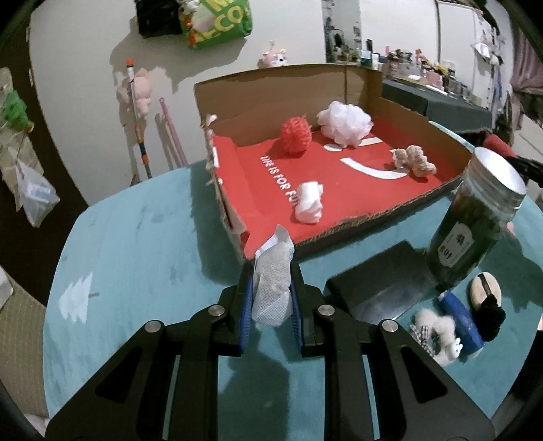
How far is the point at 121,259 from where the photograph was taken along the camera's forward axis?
0.701ft

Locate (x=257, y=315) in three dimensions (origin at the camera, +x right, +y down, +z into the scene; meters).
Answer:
(-0.006, 0.046, 0.091)

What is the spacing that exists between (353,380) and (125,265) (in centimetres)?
25.9

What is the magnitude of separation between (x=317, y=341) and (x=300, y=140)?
280mm

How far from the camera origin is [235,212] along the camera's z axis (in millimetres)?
159

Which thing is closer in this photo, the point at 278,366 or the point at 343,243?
the point at 278,366

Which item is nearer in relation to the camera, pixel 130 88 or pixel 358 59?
pixel 130 88

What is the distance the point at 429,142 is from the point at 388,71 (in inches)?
42.81

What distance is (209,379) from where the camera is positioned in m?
0.044

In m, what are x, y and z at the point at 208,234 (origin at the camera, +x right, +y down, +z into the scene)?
(-0.069, 0.020, 0.231)

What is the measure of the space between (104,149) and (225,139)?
1086 millimetres

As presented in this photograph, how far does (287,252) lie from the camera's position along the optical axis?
116mm

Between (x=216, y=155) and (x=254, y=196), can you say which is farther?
(x=216, y=155)

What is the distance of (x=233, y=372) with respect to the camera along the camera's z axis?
12.6cm

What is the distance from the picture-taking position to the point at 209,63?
82.8 cm

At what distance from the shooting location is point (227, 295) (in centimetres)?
9.1

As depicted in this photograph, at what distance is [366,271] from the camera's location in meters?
0.108

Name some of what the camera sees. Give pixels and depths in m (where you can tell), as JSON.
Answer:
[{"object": "white mesh pouf", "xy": [344, 122]}, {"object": "small white wad", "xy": [308, 202], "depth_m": 0.214}, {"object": "metal lid", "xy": [499, 172]}, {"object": "white fluffy toy", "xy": [438, 329]}, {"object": "red puff", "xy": [296, 135], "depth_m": 0.291}, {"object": "white mesh cloth", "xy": [273, 288]}]
